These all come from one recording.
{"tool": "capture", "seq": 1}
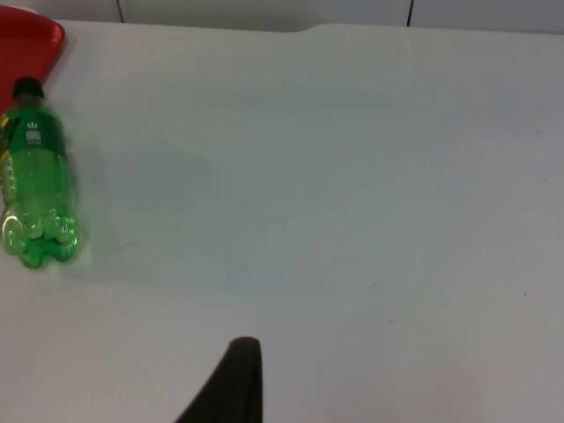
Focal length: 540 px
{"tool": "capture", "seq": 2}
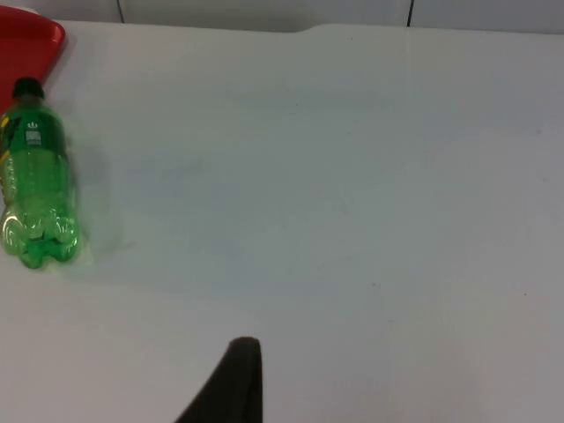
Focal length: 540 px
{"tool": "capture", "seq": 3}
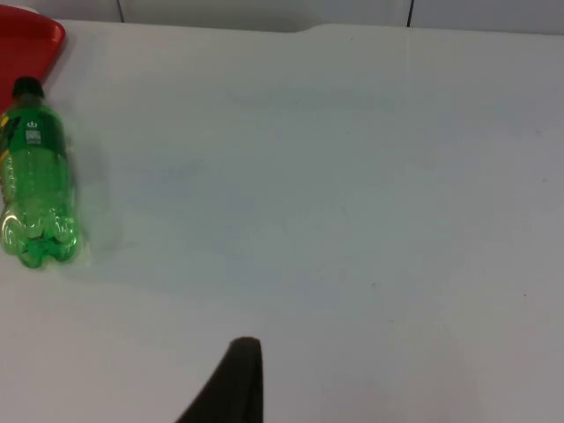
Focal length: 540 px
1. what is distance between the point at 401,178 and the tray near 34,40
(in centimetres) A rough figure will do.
roughly 50 cm
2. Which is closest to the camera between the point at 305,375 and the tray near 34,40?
the point at 305,375
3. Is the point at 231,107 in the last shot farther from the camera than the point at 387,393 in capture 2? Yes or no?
yes
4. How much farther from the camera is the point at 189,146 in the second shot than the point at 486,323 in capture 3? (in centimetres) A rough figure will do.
14 cm
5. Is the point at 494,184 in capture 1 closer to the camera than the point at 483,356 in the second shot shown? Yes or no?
no
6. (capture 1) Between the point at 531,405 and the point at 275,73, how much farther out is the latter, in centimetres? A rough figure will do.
roughly 27 cm
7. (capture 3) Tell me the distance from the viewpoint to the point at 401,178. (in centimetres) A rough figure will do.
roughly 55 cm
